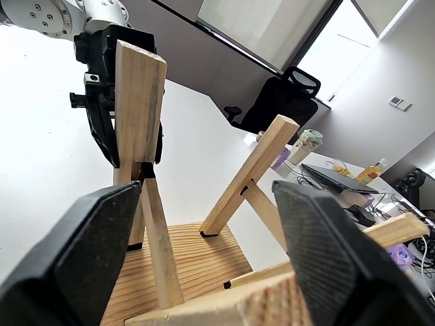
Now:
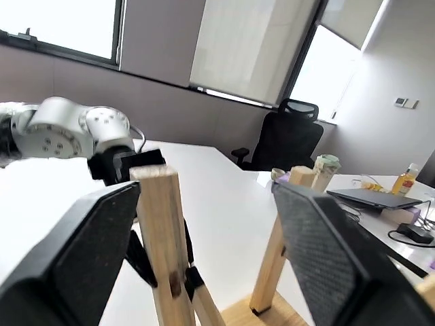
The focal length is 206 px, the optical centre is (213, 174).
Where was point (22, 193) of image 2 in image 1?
out of view
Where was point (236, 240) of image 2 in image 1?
[211, 182]
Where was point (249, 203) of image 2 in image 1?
[230, 156]
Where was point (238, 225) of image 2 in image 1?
[216, 172]
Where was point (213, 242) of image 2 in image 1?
[190, 179]
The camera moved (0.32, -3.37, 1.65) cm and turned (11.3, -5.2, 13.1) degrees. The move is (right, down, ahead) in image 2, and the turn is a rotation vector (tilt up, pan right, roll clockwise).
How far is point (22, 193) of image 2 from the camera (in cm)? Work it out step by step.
Same point in image 1: out of view, so can't triangulate
Depth by eye ≈ 42.0 cm
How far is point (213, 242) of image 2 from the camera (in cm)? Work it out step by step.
Same point in image 1: (190, 179)
Lens distortion: small
Corrected for the turn = (190, 179) rotated by (-11.3, 5.2, -13.1) degrees = (215, 223)
Disparity in y = 223 − 242 = -19 px
Pixels from centre = 223 − 174 = 49 px
Depth = (focal length × move down − pixels from centre × move ahead) / disparity = (206 × (-3.37) − 49 × 1.65) / (-19) = (-694.22 − 80.85) / (-19) = -775.07 / (-19) = 40.8 cm
